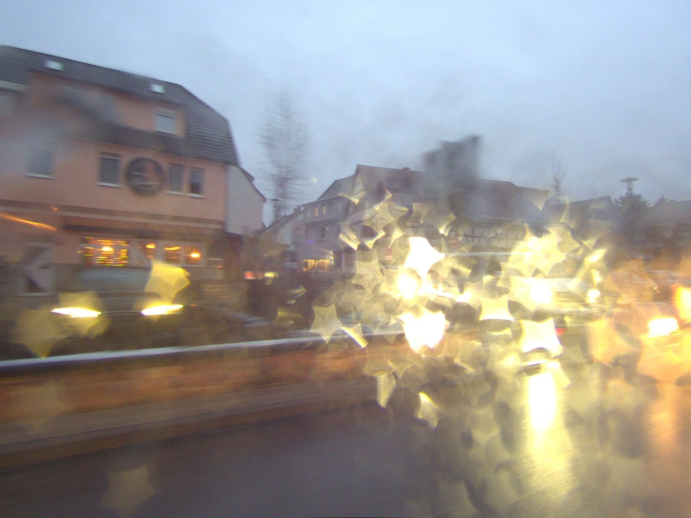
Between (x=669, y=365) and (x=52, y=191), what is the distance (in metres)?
21.0

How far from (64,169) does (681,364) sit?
69.7 feet

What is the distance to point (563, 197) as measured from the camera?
18629 millimetres

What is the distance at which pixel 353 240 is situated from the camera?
40496 mm

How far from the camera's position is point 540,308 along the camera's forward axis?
945 centimetres

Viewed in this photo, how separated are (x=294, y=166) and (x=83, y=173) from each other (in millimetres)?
12373

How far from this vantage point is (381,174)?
3916 cm

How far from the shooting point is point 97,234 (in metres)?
18.8

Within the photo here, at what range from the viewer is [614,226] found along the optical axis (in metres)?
44.0

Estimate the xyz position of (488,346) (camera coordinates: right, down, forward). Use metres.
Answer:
(2.76, 1.63, 8.06)

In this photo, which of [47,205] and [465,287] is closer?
[465,287]

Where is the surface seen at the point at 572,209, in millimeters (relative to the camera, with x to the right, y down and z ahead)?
(11154, -2332, 20465)

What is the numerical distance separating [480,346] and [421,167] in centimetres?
428

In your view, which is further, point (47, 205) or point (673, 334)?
point (47, 205)

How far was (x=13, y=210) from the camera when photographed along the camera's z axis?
16466mm

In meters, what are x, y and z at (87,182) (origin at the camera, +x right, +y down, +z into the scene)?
(-11.02, -3.15, 18.66)

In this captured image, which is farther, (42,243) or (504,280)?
(42,243)

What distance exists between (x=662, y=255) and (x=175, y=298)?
46.8 meters

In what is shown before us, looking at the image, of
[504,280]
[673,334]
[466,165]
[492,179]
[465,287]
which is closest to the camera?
[673,334]

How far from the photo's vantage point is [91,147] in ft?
61.6

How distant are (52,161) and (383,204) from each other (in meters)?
23.8

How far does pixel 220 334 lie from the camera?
556cm

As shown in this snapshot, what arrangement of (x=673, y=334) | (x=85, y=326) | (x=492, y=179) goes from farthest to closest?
1. (x=492, y=179)
2. (x=673, y=334)
3. (x=85, y=326)
